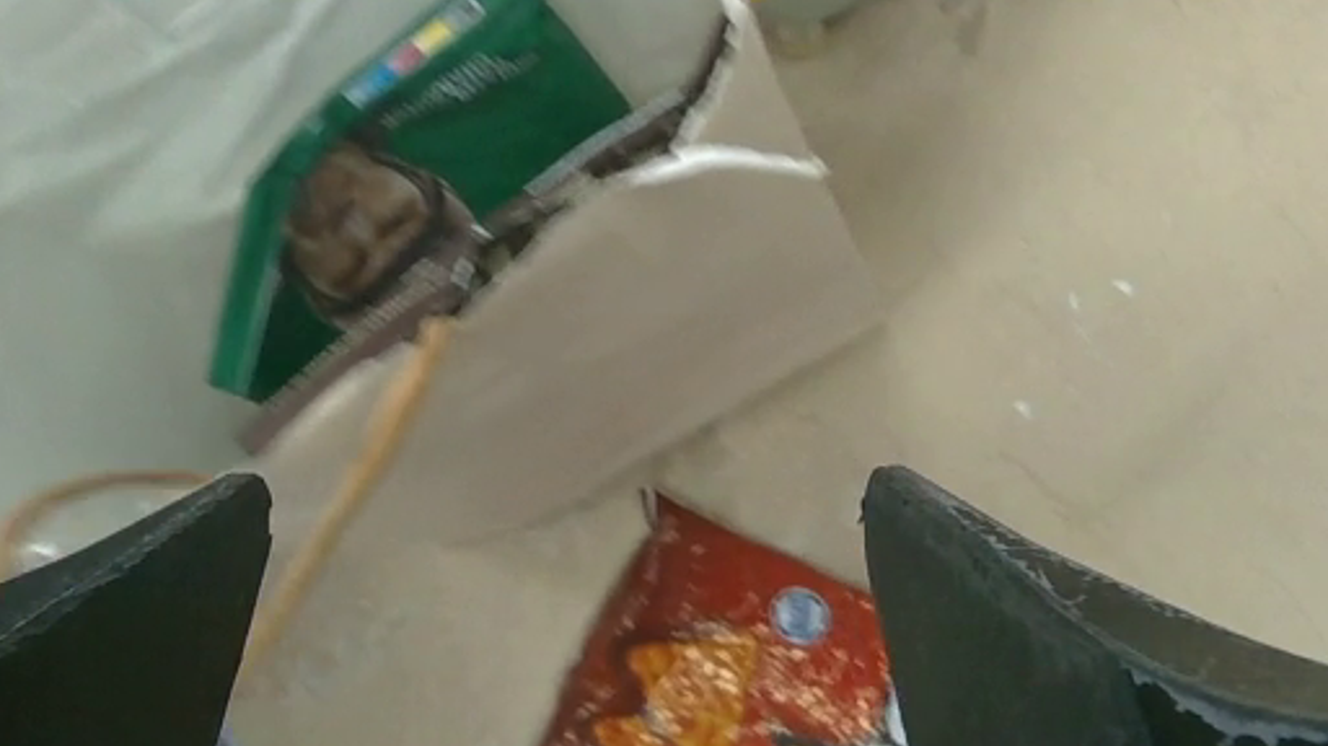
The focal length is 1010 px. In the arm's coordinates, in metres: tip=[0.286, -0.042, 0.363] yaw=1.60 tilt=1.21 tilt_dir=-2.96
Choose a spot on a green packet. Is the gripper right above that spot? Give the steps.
Green packet: pixel (428, 133)
Spot straight below the gripper: (878, 626)
Error right in the image ≈ -0.126 m
Error up in the image ≈ 0.171 m
Image right, in the arm's axes = (cos(yaw), sin(yaw)) = (cos(1.60), sin(1.60)) = (-0.029, 1.000)
Image up, in the arm's axes = (-sin(yaw), cos(yaw)) = (-1.000, -0.029)
Move = error right * image right + error up * image up = -0.126 * (-0.029, 1.000) + 0.171 * (-1.000, -0.029) = (-0.167, -0.131) m
Goal = tip + move = (0.286, -0.042) + (-0.167, -0.131) = (0.119, -0.173) m
Distance to move = sqrt((-0.167)^2 + (-0.131)^2) = 0.212 m
Lined up (within 0.02 m)? 0.212 >= 0.02, so no
